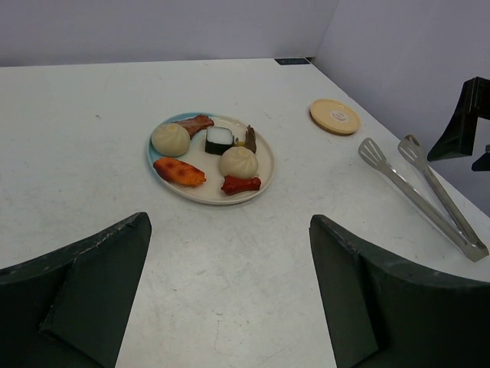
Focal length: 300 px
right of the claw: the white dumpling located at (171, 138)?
No
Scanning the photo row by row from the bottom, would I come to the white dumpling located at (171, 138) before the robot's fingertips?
No
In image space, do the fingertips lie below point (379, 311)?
No
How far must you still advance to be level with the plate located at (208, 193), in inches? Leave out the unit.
7.4
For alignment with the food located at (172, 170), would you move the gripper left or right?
left
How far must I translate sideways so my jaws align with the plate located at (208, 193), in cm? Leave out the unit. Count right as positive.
-4.1
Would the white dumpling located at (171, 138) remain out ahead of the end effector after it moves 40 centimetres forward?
No
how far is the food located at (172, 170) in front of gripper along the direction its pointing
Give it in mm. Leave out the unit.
204
